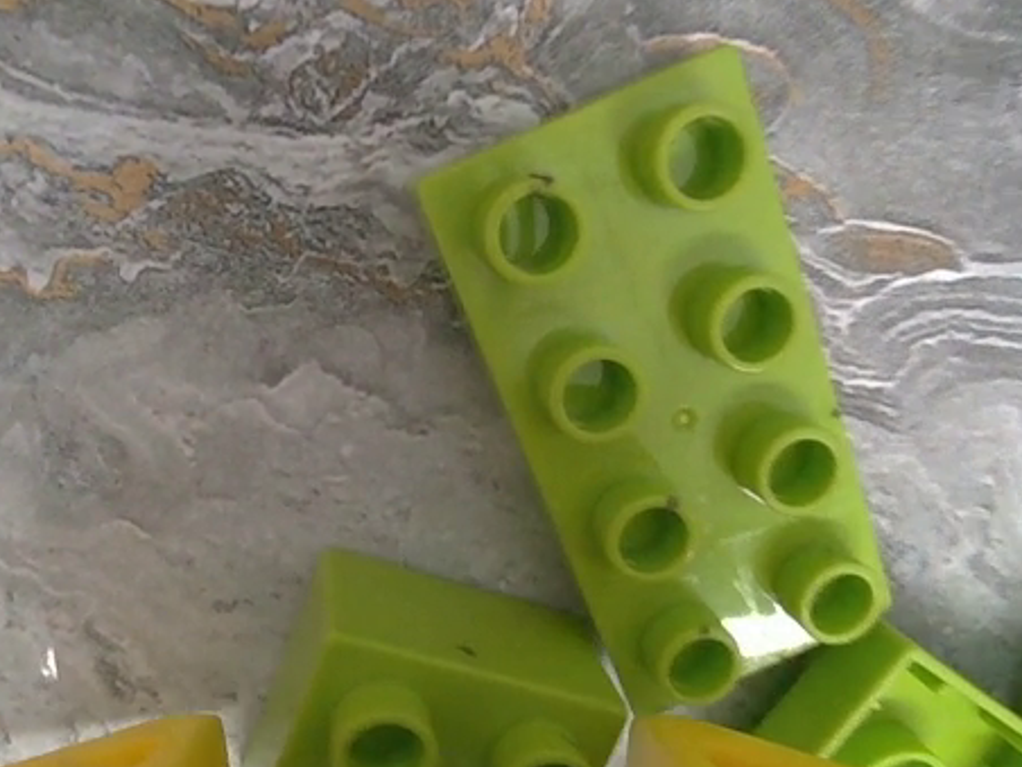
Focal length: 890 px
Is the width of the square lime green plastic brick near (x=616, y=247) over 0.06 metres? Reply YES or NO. NO.
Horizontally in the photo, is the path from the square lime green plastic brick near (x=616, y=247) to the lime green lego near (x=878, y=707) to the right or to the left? right
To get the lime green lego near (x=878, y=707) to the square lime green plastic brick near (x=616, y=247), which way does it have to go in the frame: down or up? up
